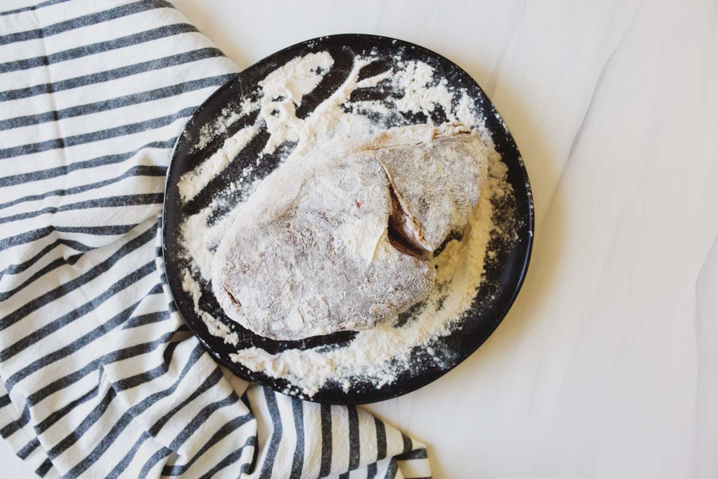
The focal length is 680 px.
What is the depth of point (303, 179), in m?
0.45
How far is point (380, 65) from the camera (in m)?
0.50
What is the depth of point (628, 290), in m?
0.51
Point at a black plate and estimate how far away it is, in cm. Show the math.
Pixel: (495, 267)
Opposite edges: (185, 126), (507, 307)
Span in the image = √((507 − 185)² + (307 − 126)²) = 369 px
Actual span ≈ 26.8 cm
Depth = focal length × actual span / span in the image = 680 × 26.8 / 369 = 49.4 cm
